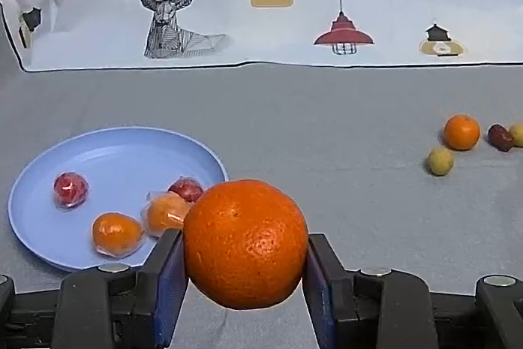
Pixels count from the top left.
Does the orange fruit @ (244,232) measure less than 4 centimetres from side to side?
Yes.

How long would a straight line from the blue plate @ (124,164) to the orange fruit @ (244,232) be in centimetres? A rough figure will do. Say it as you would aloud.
Forty-three centimetres.

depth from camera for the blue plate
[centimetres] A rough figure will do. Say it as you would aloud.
Fifty-four centimetres.

